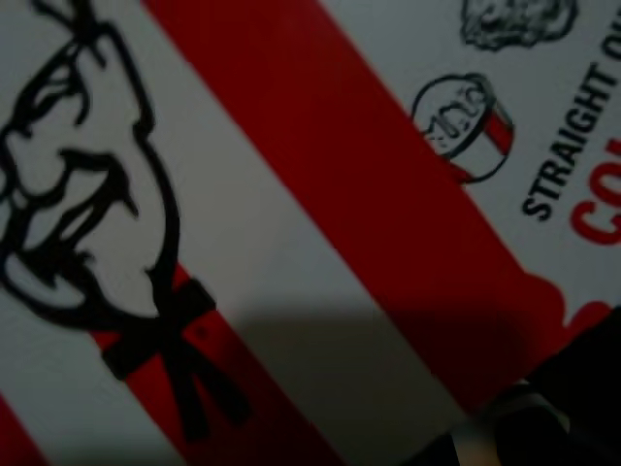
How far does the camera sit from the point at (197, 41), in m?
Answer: The z-distance from the camera to the point at (197, 41) is 0.148 m.
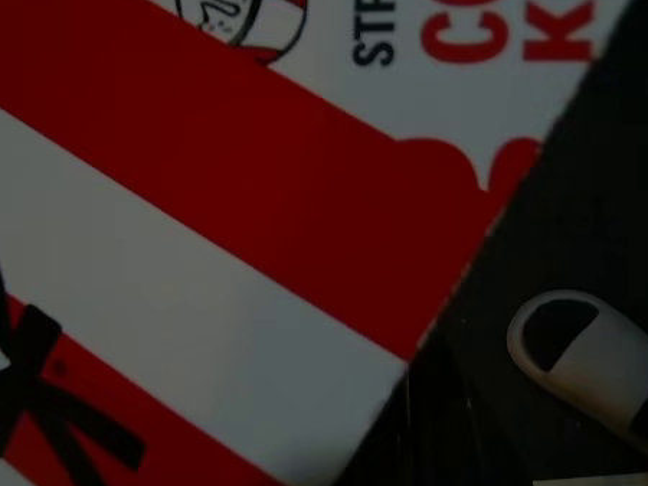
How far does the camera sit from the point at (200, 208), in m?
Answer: The z-distance from the camera to the point at (200, 208) is 0.076 m.
